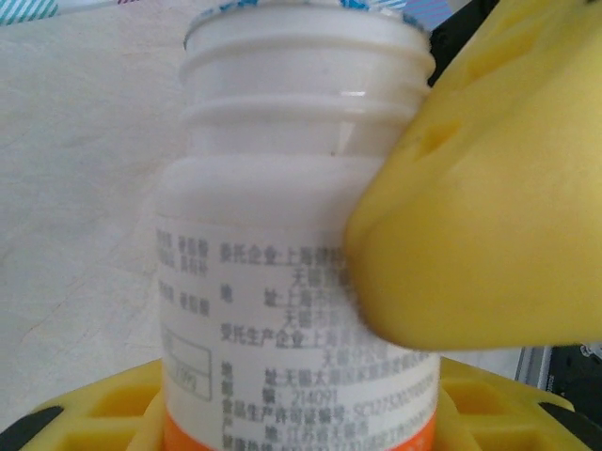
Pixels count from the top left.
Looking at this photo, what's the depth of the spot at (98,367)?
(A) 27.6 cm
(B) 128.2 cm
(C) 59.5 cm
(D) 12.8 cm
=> (A)
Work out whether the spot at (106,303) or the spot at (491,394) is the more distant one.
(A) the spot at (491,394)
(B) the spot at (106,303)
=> (B)
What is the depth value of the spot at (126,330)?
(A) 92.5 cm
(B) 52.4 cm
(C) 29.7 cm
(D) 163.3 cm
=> (C)
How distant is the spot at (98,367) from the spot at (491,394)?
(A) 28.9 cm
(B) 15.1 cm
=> (A)
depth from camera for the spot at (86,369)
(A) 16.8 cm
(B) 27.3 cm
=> (B)
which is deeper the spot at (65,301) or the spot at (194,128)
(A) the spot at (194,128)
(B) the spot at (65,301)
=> (B)
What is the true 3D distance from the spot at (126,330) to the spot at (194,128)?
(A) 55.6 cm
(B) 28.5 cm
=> (B)
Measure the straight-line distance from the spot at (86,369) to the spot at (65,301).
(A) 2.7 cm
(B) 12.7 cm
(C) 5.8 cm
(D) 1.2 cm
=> (C)
